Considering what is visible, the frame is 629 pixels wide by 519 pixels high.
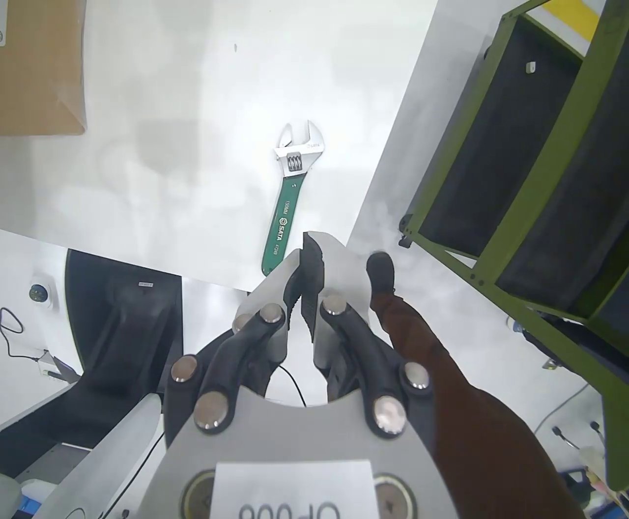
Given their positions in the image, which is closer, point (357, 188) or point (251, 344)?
point (251, 344)

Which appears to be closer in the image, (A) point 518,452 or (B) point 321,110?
(B) point 321,110

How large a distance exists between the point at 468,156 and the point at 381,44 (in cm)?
67.6

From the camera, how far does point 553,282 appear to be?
54.2cm

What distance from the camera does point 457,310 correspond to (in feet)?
3.61

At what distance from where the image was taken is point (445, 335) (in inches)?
45.36

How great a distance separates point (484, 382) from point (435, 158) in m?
1.32

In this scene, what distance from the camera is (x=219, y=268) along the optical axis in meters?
0.26

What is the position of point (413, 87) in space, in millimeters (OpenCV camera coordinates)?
(361, -548, 752)

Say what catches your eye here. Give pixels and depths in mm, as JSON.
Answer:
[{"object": "wrench", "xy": [289, 196], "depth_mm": 224}]

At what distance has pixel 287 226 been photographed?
0.767 ft

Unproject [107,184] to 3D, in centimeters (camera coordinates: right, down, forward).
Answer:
(-19.3, -6.5, 22.2)

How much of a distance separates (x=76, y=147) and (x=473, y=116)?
0.88 meters

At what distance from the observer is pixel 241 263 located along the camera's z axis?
260mm

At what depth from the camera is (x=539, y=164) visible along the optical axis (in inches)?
16.16

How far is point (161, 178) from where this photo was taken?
0.728 feet

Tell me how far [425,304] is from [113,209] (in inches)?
46.23

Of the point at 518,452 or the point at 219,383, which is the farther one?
the point at 518,452
